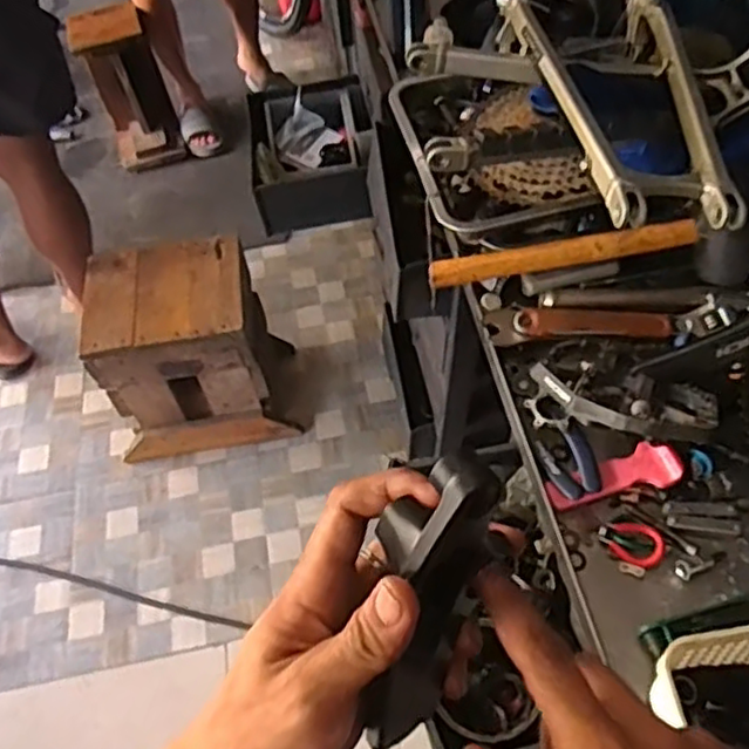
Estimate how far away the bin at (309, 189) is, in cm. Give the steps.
Opposite edges: (308, 83), (307, 230)
Real span ≈ 29.4 cm
Span in pixels = √((308 - 307)² + (230 - 83)²) = 147 px
Focal length ≈ 770 px
Depth = focal length × real span / span in pixels = 770 × 29.4 / 147 = 154.0 cm
